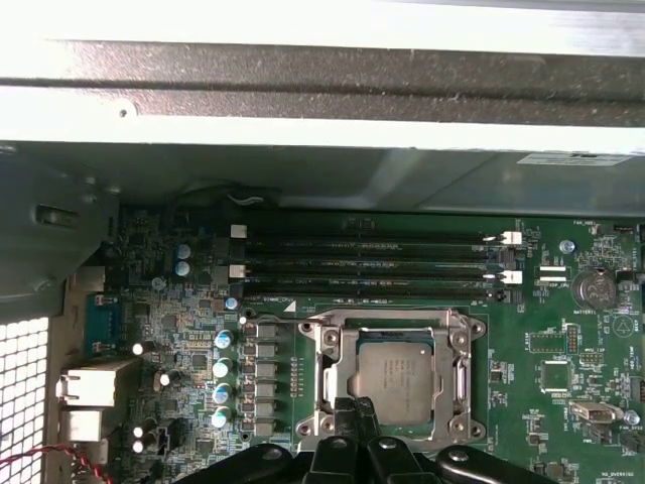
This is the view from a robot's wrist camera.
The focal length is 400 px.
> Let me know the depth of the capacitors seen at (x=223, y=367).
20.9 cm
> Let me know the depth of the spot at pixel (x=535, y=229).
22.6 cm
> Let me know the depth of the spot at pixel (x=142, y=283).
21.9 cm
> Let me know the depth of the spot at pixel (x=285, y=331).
21.8 cm
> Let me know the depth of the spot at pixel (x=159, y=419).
21.4 cm
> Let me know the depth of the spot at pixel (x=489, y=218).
22.1 cm
